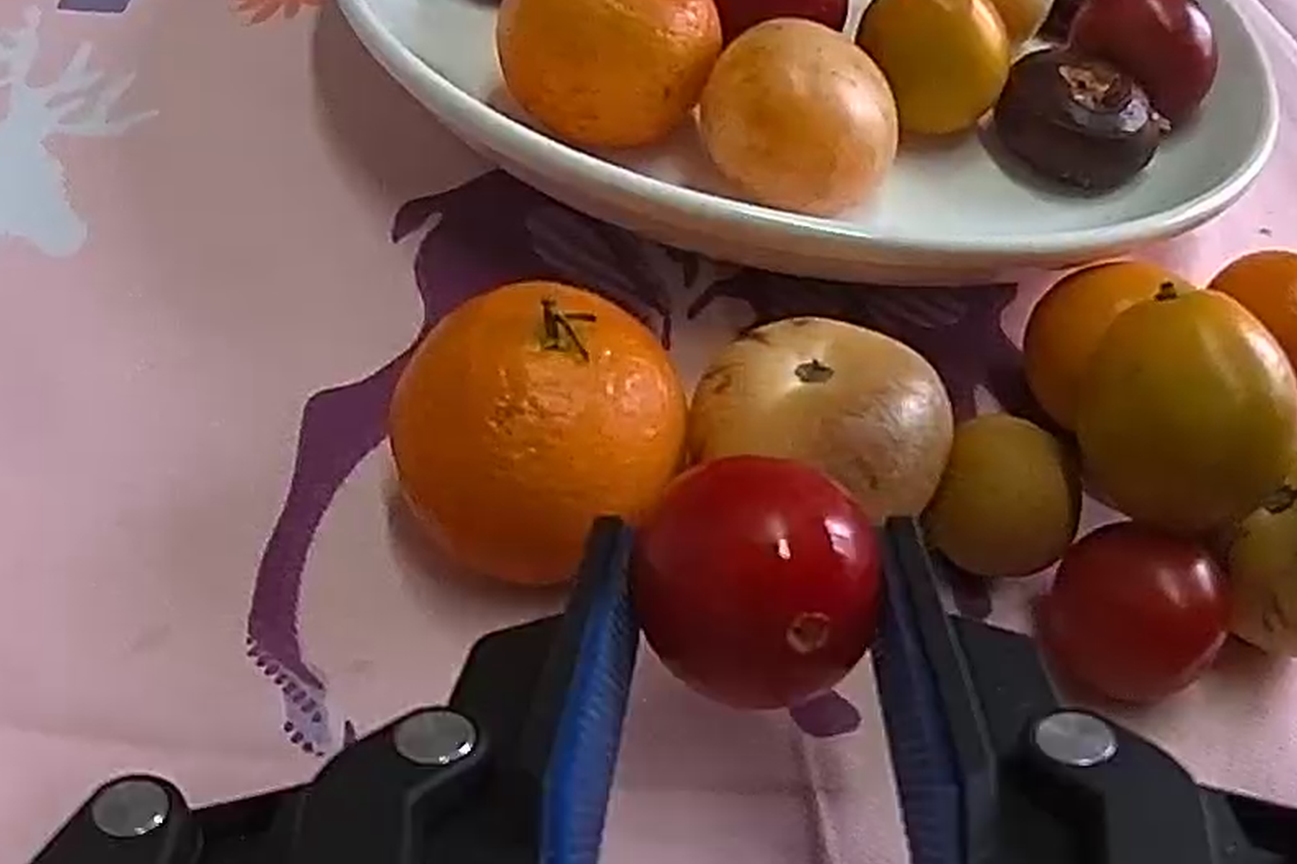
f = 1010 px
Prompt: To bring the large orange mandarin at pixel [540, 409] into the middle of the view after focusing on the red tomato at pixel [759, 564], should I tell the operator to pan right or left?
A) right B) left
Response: B)

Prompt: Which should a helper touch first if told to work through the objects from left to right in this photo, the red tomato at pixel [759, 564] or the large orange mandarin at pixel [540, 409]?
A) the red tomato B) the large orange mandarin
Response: B)

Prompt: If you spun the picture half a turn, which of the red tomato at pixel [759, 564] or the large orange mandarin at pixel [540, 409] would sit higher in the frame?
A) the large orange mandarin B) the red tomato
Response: B)

